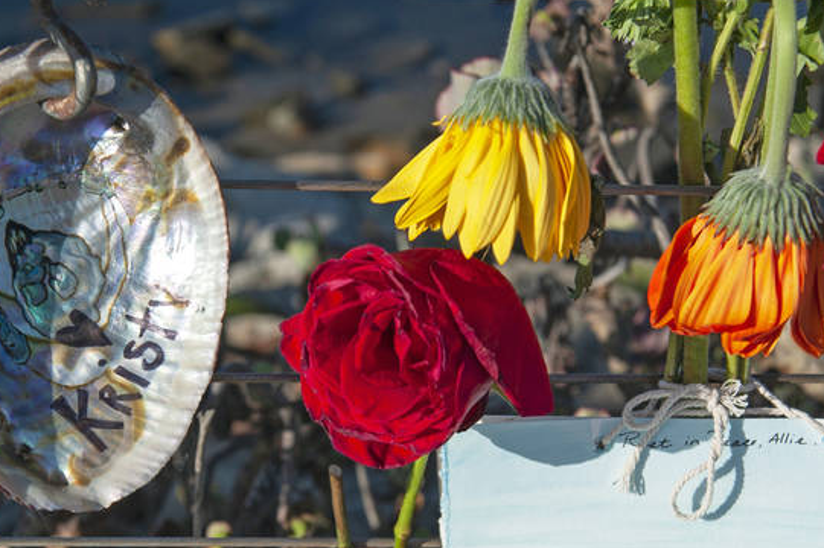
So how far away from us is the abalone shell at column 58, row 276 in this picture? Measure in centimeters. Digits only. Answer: 70.8
